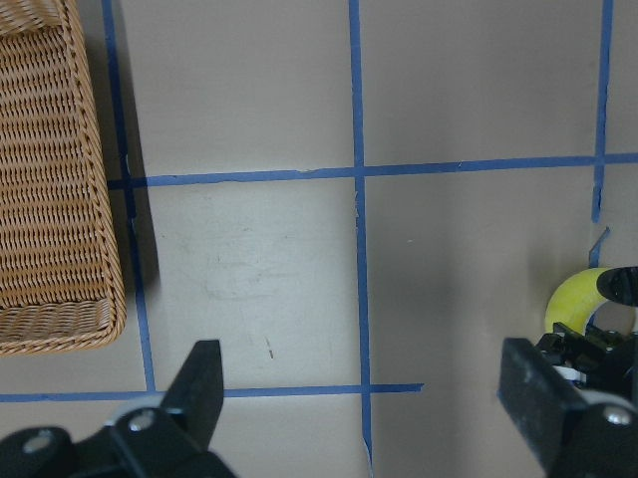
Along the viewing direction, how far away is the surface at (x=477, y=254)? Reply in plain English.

About 47.8 centimeters.

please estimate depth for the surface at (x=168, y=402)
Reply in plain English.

That's 10.9 centimeters.

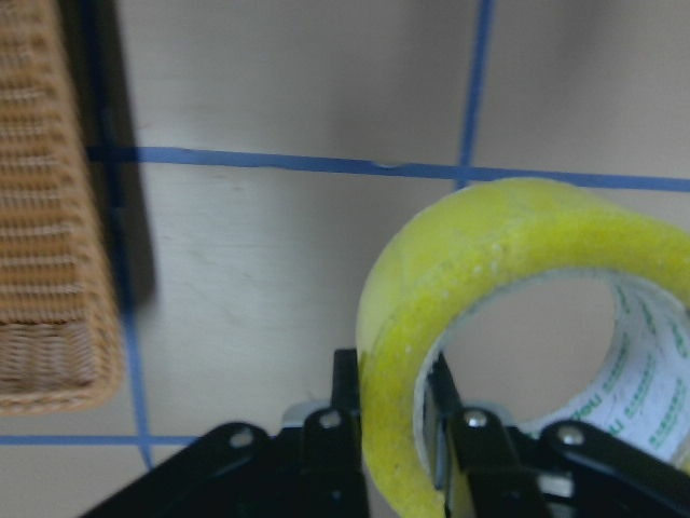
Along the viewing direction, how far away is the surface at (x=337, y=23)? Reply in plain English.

About 30.9 centimeters.

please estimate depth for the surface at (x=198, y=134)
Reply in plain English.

That's 32.5 centimeters.

